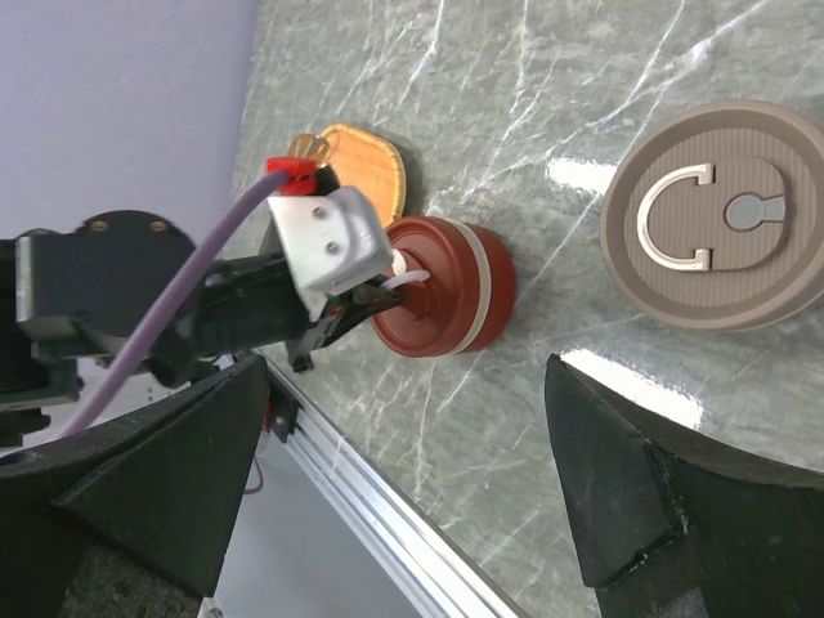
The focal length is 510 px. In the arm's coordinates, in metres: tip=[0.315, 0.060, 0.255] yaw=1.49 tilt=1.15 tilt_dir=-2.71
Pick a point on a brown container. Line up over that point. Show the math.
Brown container: at (456, 312)
Going straight down, the gripper lands at: (712, 347)
Gap right in the image ≈ -0.152 m
Gap up in the image ≈ 0.025 m
Image right, in the arm's axes = (cos(yaw), sin(yaw)) = (cos(1.49), sin(1.49)) = (0.081, 0.997)
Image up, in the arm's axes = (-sin(yaw), cos(yaw)) = (-0.997, 0.081)
Move = gap right × image right + gap up × image up = -0.152 × (0.081, 0.997) + 0.025 × (-0.997, 0.081) = (-0.037, -0.150) m
Goal = tip + move = (0.315, 0.060) + (-0.037, -0.150) = (0.278, -0.090) m
Length of the move = √((-0.037)² + (-0.150)²) = 0.154 m
Lined up before moving (within 0.02 m)? 0.154 ≥ 0.02, so no
